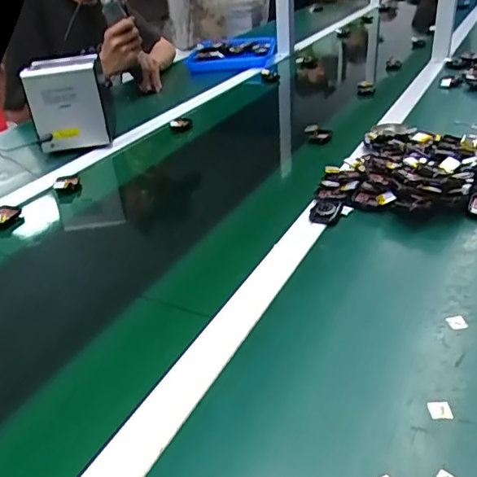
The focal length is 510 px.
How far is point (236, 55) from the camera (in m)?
1.556
